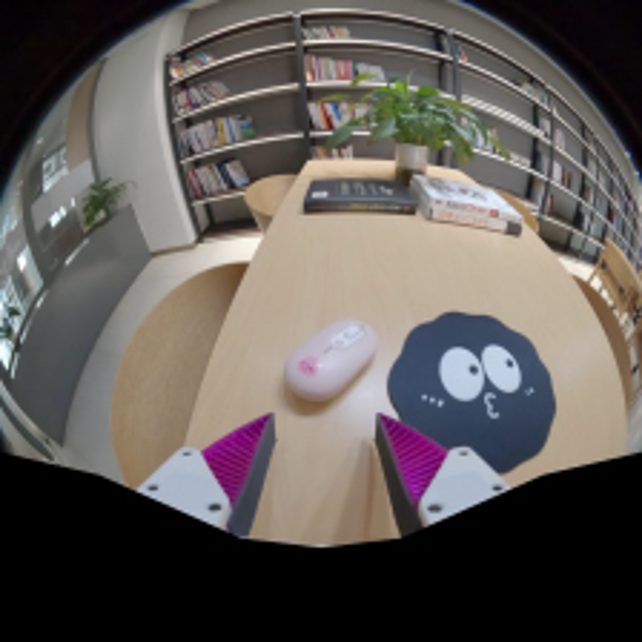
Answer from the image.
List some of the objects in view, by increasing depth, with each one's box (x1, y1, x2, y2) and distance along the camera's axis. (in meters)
pink computer mouse: [287, 321, 378, 401], 0.220 m
black mouse pad: [387, 312, 556, 473], 0.221 m
wooden chair: [112, 264, 246, 487], 0.364 m
white book: [413, 175, 522, 224], 0.453 m
white book: [418, 189, 522, 235], 0.459 m
black book: [304, 178, 418, 215], 0.509 m
wooden chair: [244, 175, 298, 232], 0.841 m

